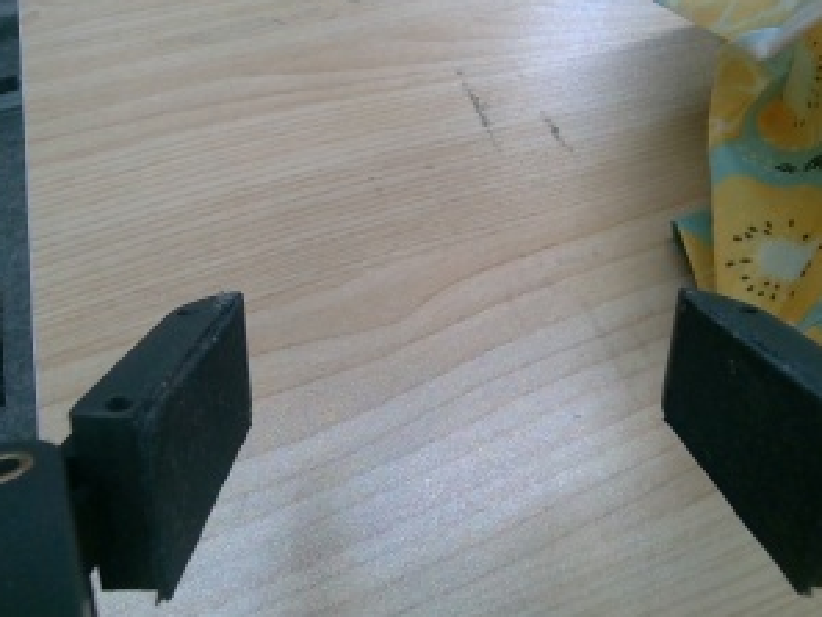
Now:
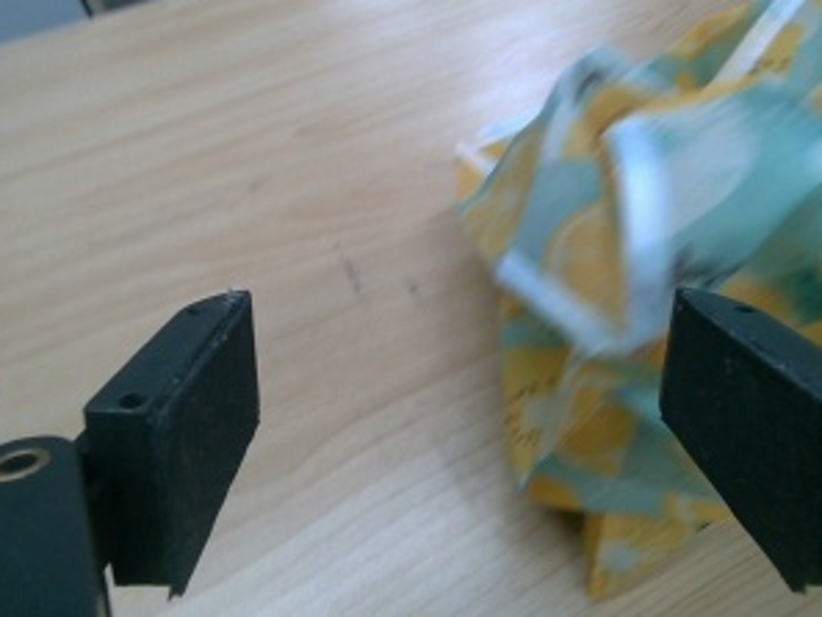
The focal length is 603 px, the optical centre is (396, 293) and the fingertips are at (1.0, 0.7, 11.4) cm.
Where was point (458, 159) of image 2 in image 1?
out of view
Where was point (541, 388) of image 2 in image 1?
[778, 230]
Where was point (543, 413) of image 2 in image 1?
[785, 260]
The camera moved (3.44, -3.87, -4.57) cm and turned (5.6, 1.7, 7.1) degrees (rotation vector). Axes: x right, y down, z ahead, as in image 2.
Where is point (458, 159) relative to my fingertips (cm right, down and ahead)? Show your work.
Match in image 1: out of view, so can't triangulate
Estimated depth ≈ 27.5 cm
Right of the camera = (x - centre x) · depth / focal length = (458 - 396) · 27.5 / 603 = 2.8 cm
Down from the camera = (y - centre y) · depth / focal length = (159 - 293) · 27.5 / 603 = -6.1 cm
Offset = (right, down, depth) - fingertips = (2.8, -6.1, 27.5) - (1.0, 0.7, 11.4) = (1.8, -6.8, 16.1) cm
Between the fingers? no
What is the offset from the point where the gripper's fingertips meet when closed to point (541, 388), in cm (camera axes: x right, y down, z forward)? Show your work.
Match in image 1: (778, 230)
Lens distortion: small
Without the rotation = (778, 230) rotated by (-5.6, -1.7, -7.1) degrees = (743, 245)
Shift in x = 743 - 541 = 202 px
Pixels from centre = 743 - 396 = 347 px
Depth = (focal length · move right - pixels from centre · move ahead) / shift = (603 · 3.44 - 347 · (-4.57)) / 202 = (2074.32 - (-1585.79)) / 202 = 3660.11 / 202 = 18.1 cm
Right of the camera = (x - centre x) · depth / focal length = (541 - 396) · 18.1 / 603 = 4.4 cm
Down from the camera = (y - centre y) · depth / focal length = (388 - 293) · 18.1 / 603 = 2.9 cm
Offset = (right, down, depth) - fingertips = (4.4, 2.9, 18.1) - (1.0, 0.7, 11.4) = (3.4, 2.2, 6.7) cm
Between the fingers? no
